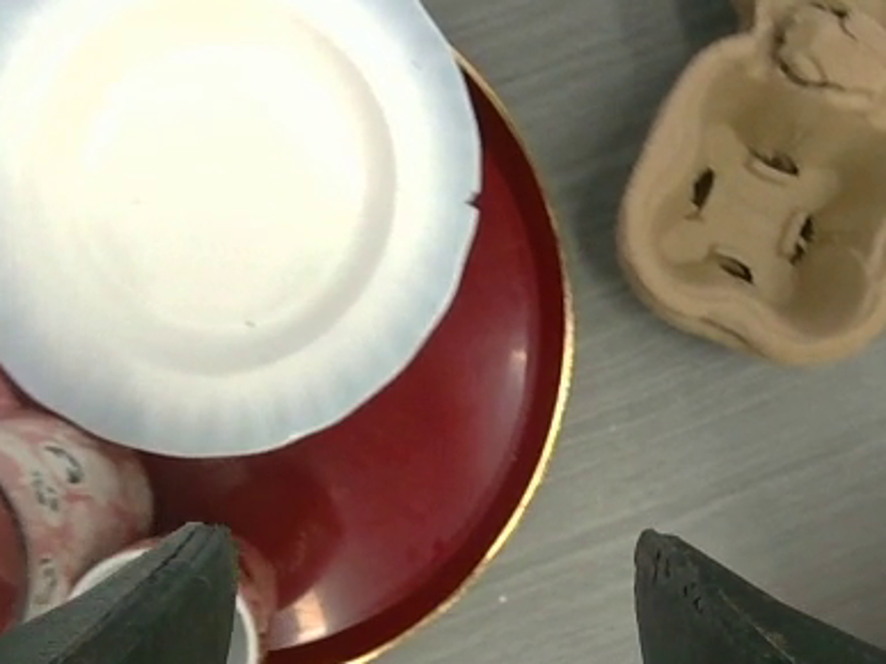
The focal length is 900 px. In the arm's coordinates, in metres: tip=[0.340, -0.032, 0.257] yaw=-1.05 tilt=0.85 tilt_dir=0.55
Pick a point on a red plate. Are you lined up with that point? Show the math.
Red plate: at (486, 408)
Spot straight below the gripper: (455, 462)
Error right in the picture ≈ 0.012 m
Error up in the picture ≈ 0.022 m
Picture right, in the arm's axes = (cos(yaw), sin(yaw)) = (cos(-1.05), sin(-1.05)) = (0.498, -0.867)
Picture up, in the arm's axes = (-sin(yaw), cos(yaw)) = (0.867, 0.498)
Move = error right * picture right + error up * picture up = 0.012 * (0.498, -0.867) + 0.022 * (0.867, 0.498) = (0.025, 0.001) m
Goal = tip + move = (0.340, -0.032) + (0.025, 0.001) = (0.365, -0.031) m
Length of the move = sqrt(0.025^2 + 0.001^2) = 0.025 m
Lined up (within 0.02 m)? 0.025 >= 0.02, so no
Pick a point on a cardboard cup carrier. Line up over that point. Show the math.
Cardboard cup carrier: at (818, 111)
Spot straight below the gripper: (455, 462)
Error right in the picture ≈ 0.131 m
Error up in the picture ≈ 0.129 m
Picture right, in the arm's axes = (cos(yaw), sin(yaw)) = (cos(-1.05), sin(-1.05)) = (0.498, -0.867)
Picture up, in the arm's axes = (-sin(yaw), cos(yaw)) = (0.867, 0.498)
Move = error right * picture right + error up * picture up = 0.131 * (0.498, -0.867) + 0.129 * (0.867, 0.498) = (0.177, -0.049) m
Goal = tip + move = (0.340, -0.032) + (0.177, -0.049) = (0.517, -0.081) m
Length of the move = sqrt(0.177^2 + (-0.049)^2) = 0.184 m
Lined up before the move (within 0.02 m)? 0.184 >= 0.02, so no
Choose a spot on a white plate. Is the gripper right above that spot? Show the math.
White plate: at (202, 156)
Spot straight below the gripper: (455, 462)
Error right in the picture ≈ -0.101 m
Error up in the picture ≈ 0.123 m
Picture right, in the arm's axes = (cos(yaw), sin(yaw)) = (cos(-1.05), sin(-1.05)) = (0.498, -0.867)
Picture up, in the arm's axes = (-sin(yaw), cos(yaw)) = (0.867, 0.498)
Move = error right * picture right + error up * picture up = -0.101 * (0.498, -0.867) + 0.123 * (0.867, 0.498) = (0.056, 0.149) m
Goal = tip + move = (0.340, -0.032) + (0.056, 0.149) = (0.396, 0.117) m
Length of the move = sqrt(0.056^2 + 0.149^2) = 0.159 m
Lined up (within 0.02 m)? 0.159 >= 0.02, so no
